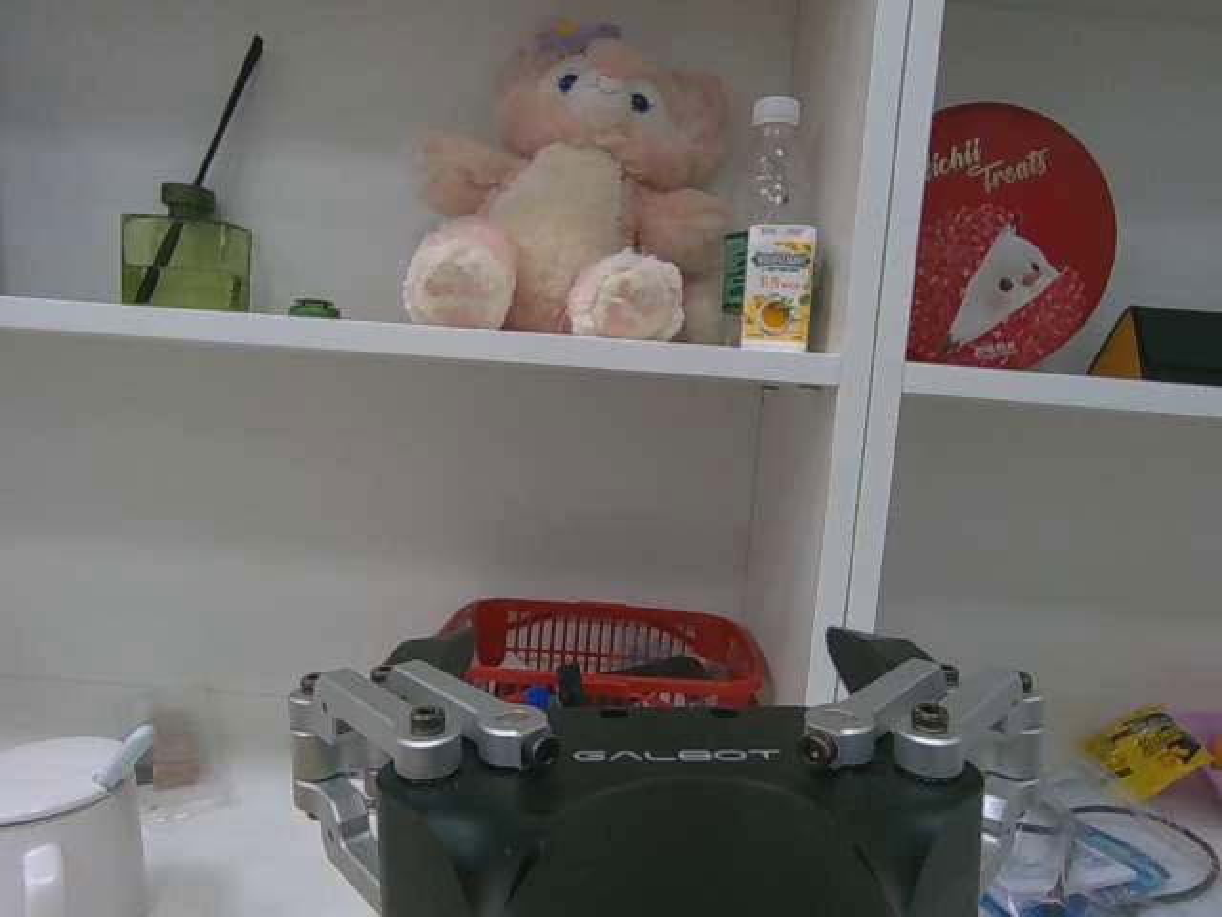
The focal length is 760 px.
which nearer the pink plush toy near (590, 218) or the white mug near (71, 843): the white mug
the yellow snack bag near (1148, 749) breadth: 7 cm
